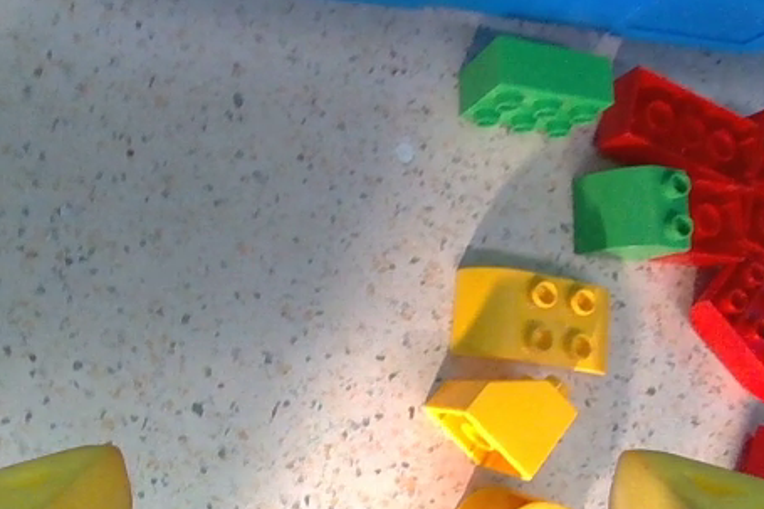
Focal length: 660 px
Project the centers of the green brick at x=521, y=84 and the red lego at x=746, y=320 onto the image's horizontal axis. Which end of the resulting interval, right or left, comes from the green brick at x=521, y=84?
Answer: left
Would sliding the green brick at x=521, y=84 leftward in the image start closing the horizontal gap to the red lego at x=746, y=320?
Answer: no
In top-left-origin pixel coordinates, would checking whether the y of the green brick at x=521, y=84 is below the y of the red lego at x=746, y=320 numerically return true?
Answer: yes
After a quarter turn clockwise of the image, which of the red lego at x=746, y=320 or the green brick at x=521, y=84 lies closer to the right edge?
Answer: the green brick
